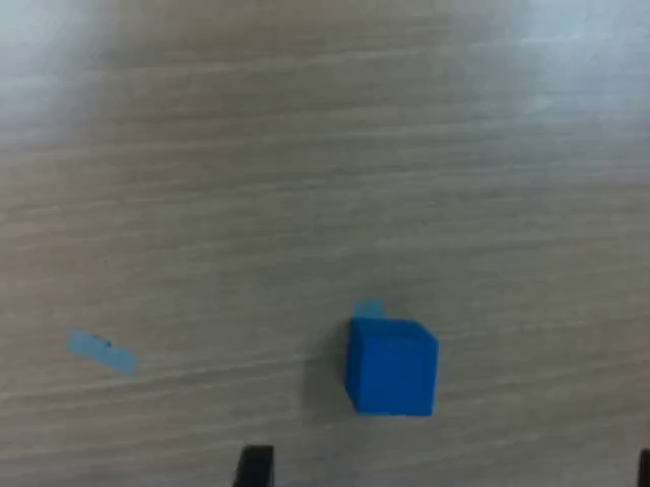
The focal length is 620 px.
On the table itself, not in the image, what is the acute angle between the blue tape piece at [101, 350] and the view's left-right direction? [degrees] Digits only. 26
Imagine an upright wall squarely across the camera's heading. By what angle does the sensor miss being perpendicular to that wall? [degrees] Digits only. 11
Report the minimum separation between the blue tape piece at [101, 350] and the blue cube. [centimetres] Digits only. 7
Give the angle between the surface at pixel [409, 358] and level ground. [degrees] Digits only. 4
